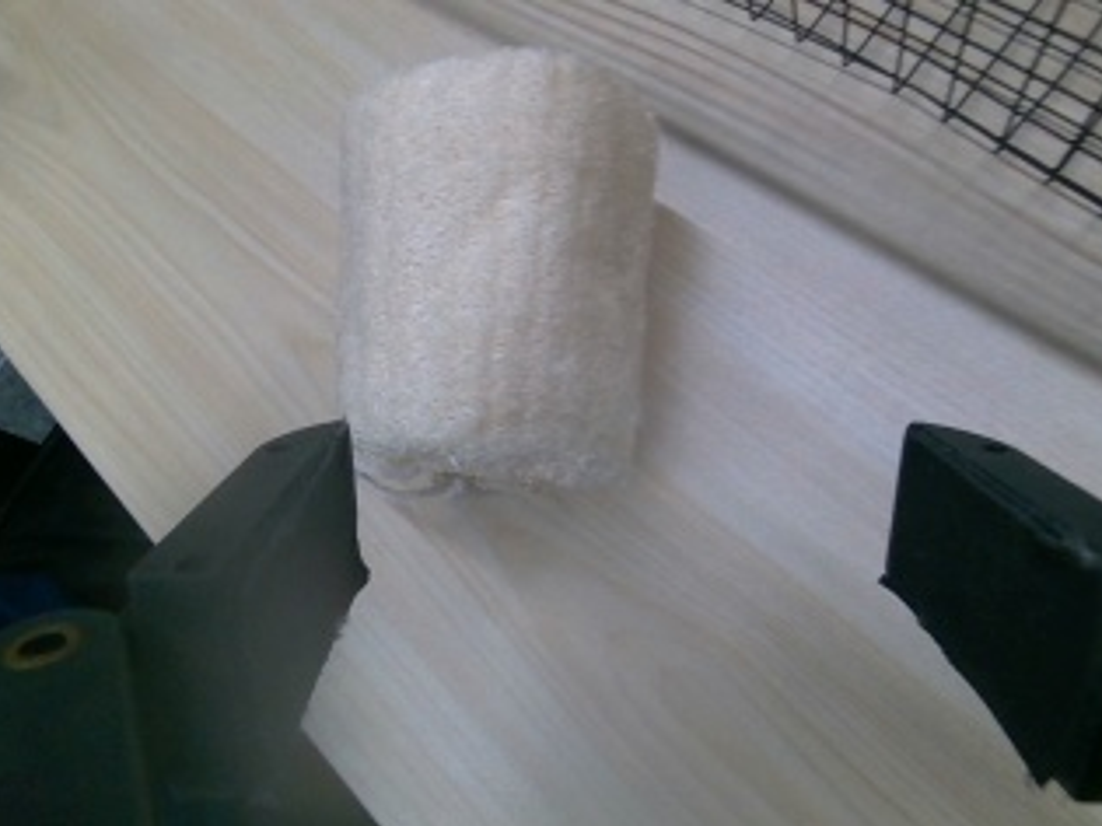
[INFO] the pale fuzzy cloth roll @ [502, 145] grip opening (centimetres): 6.0
